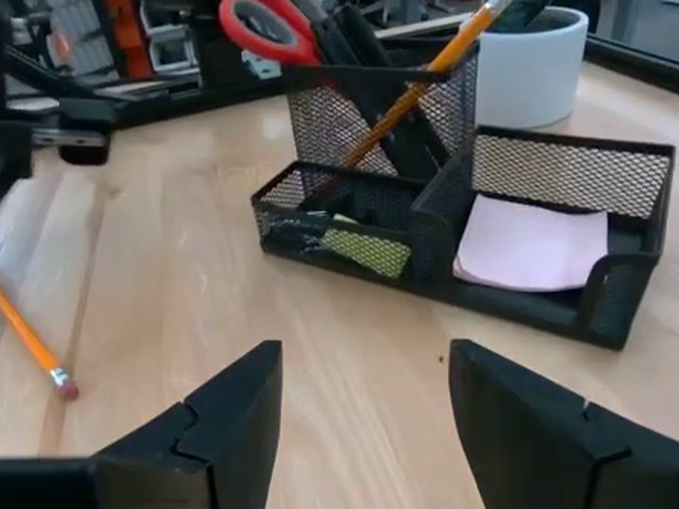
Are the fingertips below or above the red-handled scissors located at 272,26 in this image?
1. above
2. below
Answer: 2
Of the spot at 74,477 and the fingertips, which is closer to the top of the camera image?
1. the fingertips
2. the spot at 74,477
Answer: 1
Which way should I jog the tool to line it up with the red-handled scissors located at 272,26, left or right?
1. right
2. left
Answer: 2
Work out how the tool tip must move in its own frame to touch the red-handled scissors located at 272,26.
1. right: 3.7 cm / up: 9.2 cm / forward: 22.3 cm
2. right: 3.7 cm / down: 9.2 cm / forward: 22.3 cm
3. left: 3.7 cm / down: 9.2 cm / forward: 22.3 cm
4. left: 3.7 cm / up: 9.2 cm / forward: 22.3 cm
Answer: 4
